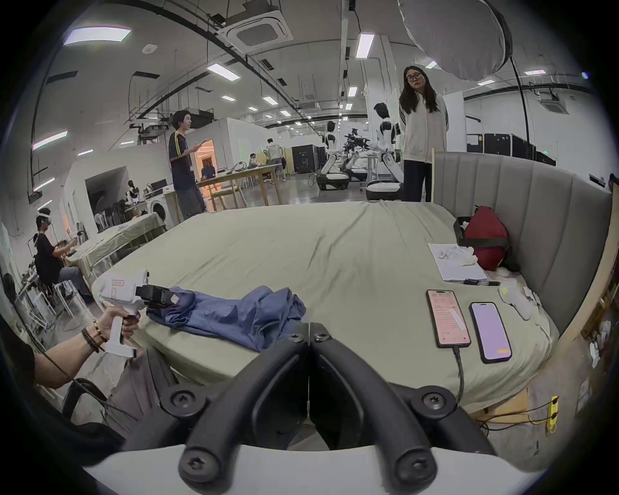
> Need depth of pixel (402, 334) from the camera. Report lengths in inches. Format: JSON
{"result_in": 11.7}
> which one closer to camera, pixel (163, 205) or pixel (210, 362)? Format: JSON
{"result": "pixel (210, 362)"}
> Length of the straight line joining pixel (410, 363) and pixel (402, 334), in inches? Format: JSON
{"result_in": 2.5}
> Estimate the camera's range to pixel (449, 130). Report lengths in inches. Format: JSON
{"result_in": 69.8}
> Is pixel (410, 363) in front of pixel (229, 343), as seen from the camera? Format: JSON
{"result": true}
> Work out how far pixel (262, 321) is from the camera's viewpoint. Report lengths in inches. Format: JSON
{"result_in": 12.1}
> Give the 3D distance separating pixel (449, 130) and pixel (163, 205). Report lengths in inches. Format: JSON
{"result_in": 177.6}
